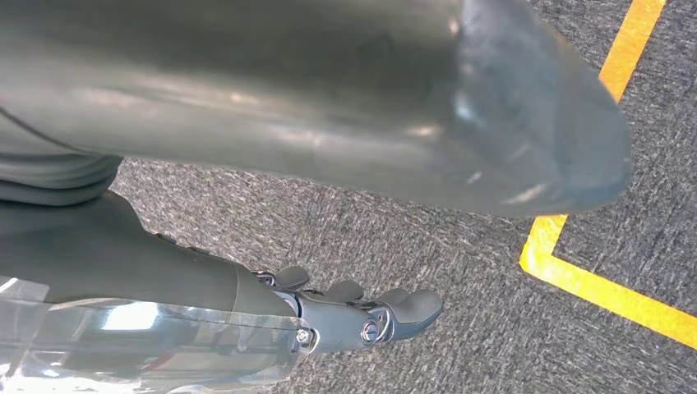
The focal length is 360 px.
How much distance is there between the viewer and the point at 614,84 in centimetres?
73.8

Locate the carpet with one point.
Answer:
(444, 271)

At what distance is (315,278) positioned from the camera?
0.879 m

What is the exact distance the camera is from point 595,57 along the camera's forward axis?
745mm
